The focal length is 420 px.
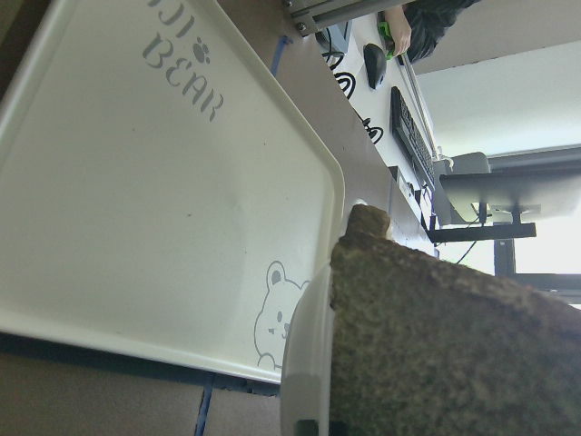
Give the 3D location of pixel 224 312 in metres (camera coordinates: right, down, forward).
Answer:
(-0.054, 0.075, 0.341)

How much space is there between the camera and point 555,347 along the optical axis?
3.83 inches

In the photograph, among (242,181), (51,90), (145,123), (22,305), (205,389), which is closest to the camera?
(22,305)

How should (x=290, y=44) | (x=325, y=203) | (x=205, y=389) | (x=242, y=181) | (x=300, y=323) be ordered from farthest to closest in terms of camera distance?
(x=325, y=203) > (x=290, y=44) > (x=242, y=181) > (x=205, y=389) > (x=300, y=323)

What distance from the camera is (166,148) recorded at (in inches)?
11.79

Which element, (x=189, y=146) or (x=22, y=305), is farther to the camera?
(x=189, y=146)

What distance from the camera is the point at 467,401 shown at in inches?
3.98

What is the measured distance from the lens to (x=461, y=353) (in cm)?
10.3

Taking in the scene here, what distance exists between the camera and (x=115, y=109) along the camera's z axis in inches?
10.39

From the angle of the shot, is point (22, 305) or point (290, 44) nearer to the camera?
point (22, 305)

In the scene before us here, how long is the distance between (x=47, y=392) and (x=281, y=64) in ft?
1.218

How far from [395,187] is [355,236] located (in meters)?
0.725

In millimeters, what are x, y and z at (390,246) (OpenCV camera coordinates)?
(28, 7, 120)

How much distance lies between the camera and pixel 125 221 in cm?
26.5

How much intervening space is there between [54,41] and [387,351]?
0.235 metres

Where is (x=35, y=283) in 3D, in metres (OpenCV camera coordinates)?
(-0.129, 0.032, 0.213)

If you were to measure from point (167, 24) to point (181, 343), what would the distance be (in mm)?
231

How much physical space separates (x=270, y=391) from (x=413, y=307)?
1.042ft

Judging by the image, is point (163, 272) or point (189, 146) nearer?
point (163, 272)

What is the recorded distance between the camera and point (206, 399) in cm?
31.6

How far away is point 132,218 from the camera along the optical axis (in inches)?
10.61

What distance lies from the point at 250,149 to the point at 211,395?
0.212 meters

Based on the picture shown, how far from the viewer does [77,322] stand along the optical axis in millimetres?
231
